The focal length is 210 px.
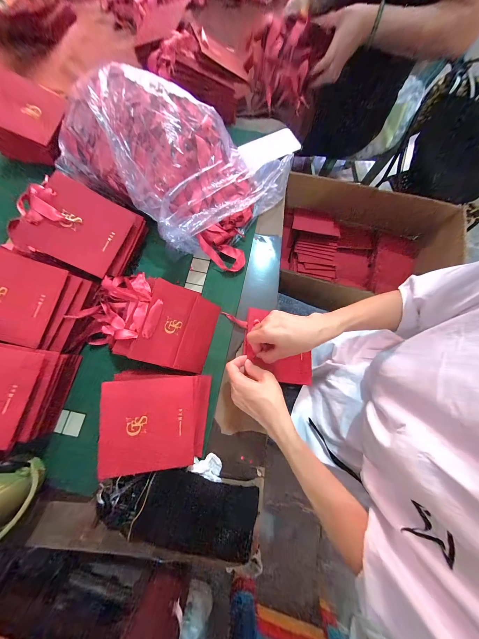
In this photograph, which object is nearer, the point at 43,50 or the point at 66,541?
the point at 66,541

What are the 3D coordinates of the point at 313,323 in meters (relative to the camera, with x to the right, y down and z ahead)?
(0.116, 0.007, 0.326)

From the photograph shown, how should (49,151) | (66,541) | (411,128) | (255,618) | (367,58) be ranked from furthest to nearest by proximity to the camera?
(411,128), (255,618), (367,58), (49,151), (66,541)

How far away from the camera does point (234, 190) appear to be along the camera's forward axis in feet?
1.432

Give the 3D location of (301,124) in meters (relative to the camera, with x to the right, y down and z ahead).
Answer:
(0.189, -0.598, 0.635)

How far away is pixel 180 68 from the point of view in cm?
45.9

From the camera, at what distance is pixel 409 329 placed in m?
0.376

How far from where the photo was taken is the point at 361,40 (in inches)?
18.89

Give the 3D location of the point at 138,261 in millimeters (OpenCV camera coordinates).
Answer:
(-222, -128, 455)

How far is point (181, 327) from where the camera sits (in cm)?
37.9

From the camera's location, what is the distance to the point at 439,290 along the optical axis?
0.305 meters

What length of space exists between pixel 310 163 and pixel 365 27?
1.938 feet

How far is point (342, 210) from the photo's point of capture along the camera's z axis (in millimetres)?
707

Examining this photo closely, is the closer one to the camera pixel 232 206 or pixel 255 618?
pixel 232 206

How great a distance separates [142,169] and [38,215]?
0.635ft

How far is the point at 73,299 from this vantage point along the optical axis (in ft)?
1.232

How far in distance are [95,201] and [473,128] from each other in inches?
45.67

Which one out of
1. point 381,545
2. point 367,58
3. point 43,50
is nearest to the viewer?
point 381,545

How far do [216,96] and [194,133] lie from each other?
0.809 feet

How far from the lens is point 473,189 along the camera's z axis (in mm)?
829

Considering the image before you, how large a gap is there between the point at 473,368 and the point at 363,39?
2.460 feet

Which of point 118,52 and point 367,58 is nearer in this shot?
point 367,58

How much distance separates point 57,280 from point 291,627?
110.0cm
